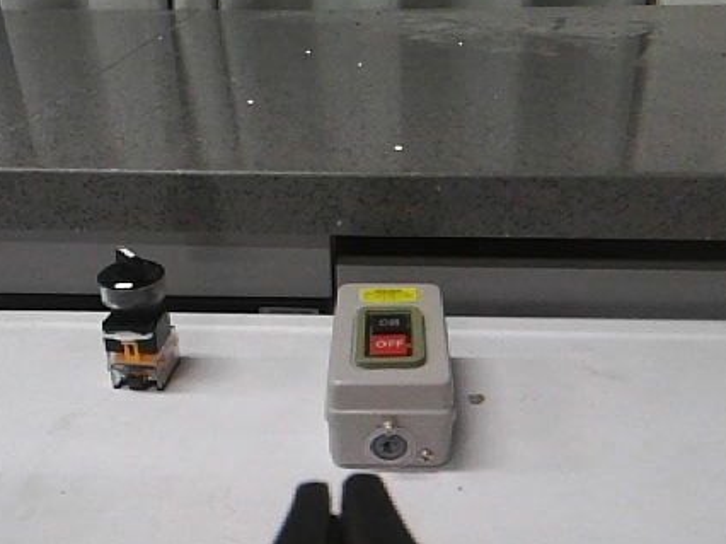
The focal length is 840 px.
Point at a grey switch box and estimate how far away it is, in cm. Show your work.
Location: (389, 410)
Endpoints: (329, 376), (450, 376)
Size in pixels = 450 − 329 = 121 px
Real size ≈ 5.4 cm
Depth = focal length × real size ÷ size in pixels = 840 × 5.4 ÷ 121 = 37.5 cm
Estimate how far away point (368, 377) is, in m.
0.373
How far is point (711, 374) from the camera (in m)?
0.456
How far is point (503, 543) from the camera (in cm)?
34.9
